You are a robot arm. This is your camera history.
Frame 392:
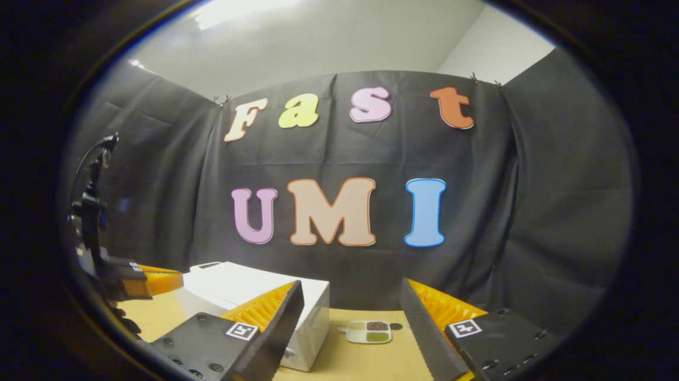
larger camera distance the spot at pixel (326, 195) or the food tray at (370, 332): spot at pixel (326, 195)
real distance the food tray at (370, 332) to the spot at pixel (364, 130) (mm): 894
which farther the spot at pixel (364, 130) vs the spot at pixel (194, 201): spot at pixel (194, 201)
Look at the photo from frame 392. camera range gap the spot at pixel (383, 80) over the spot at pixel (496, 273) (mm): 227
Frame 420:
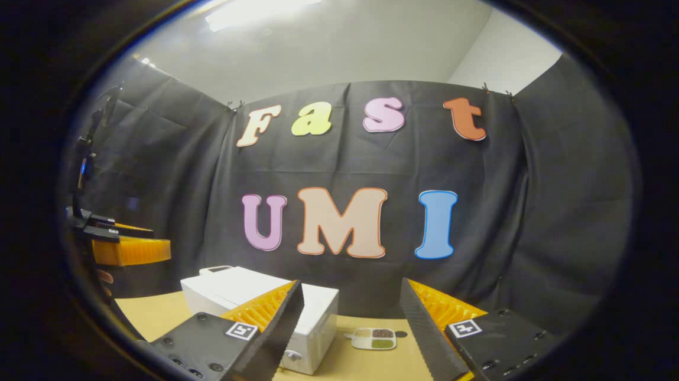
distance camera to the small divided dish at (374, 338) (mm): 470
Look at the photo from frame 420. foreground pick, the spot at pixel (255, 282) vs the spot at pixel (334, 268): spot at pixel (255, 282)
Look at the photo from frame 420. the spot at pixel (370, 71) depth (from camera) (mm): 1527
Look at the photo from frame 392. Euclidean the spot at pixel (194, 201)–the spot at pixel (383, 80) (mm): 1306
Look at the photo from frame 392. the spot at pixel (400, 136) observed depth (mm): 728
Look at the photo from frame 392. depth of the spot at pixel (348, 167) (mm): 754
